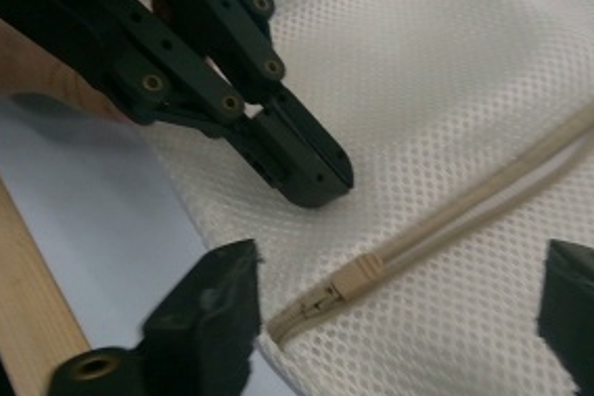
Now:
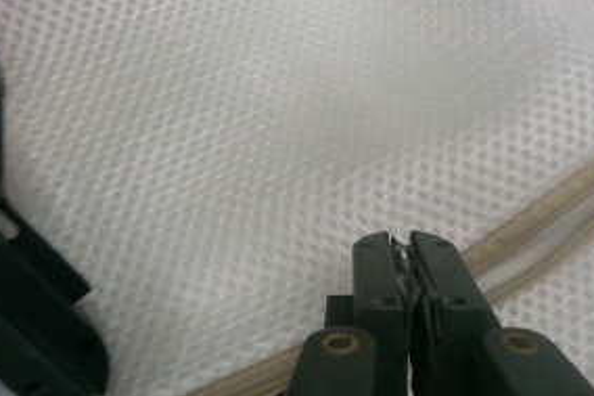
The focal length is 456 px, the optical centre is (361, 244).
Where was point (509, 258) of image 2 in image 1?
[553, 158]
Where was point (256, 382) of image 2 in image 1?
[392, 258]
